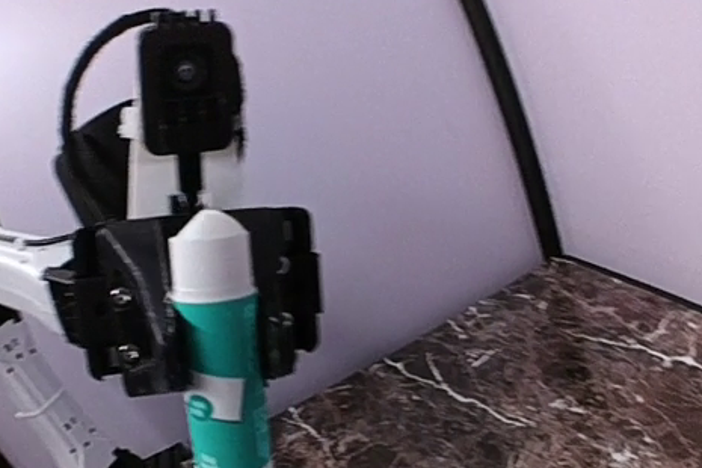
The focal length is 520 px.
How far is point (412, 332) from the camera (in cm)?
84.3
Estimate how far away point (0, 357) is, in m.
0.458
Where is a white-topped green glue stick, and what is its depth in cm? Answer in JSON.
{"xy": [212, 274], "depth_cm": 12.7}
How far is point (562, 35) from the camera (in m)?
0.585
